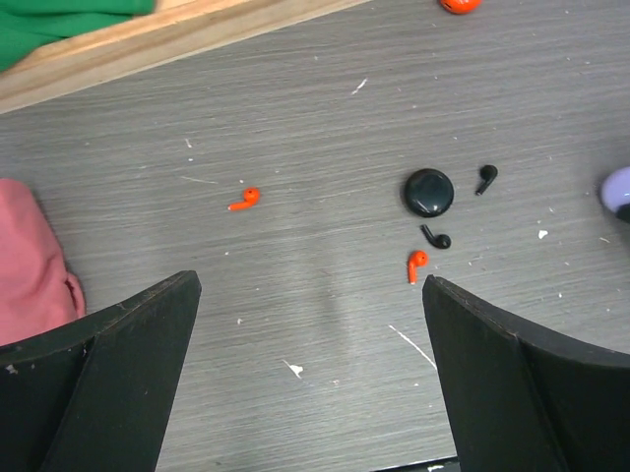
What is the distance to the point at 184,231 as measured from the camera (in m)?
0.373

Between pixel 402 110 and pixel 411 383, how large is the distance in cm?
27.3

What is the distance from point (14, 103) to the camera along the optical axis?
1.233ft

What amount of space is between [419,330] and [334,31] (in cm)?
32.3

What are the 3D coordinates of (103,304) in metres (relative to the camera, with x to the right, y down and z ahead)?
(-0.198, 0.063, 0.359)

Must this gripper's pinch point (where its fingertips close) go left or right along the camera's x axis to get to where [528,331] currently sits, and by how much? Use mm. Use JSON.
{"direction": "right", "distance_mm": 52}

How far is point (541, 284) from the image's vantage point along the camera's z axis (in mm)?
379

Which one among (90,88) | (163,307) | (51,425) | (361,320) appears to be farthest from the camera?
(90,88)

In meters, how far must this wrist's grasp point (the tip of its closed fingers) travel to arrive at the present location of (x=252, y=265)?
0.228

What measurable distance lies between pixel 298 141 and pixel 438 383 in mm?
272

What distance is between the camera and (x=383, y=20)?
16.41 inches

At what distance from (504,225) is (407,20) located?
0.245 meters

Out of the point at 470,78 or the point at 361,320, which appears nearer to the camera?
the point at 361,320

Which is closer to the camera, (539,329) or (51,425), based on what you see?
(51,425)

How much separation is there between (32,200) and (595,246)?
0.547 metres

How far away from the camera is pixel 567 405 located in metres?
0.065

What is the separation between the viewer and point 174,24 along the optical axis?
353mm

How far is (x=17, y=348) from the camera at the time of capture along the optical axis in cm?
7.5

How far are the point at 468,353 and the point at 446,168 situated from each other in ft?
1.044

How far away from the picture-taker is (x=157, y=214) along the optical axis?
37.4 centimetres

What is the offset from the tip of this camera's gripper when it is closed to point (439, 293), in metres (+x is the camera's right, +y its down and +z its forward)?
(0.044, 0.002, -0.019)

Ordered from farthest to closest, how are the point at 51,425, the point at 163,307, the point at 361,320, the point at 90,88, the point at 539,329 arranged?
the point at 90,88, the point at 361,320, the point at 163,307, the point at 539,329, the point at 51,425

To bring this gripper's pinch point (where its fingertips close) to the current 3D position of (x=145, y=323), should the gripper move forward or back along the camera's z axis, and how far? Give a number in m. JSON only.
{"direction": "back", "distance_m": 0.047}

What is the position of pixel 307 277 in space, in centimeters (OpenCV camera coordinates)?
(-0.7, 3.9, 37.0)

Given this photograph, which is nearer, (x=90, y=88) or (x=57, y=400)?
(x=57, y=400)

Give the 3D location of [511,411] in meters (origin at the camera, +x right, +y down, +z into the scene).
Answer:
(0.043, 0.038, 0.084)

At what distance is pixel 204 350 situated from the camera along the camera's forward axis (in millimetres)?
356
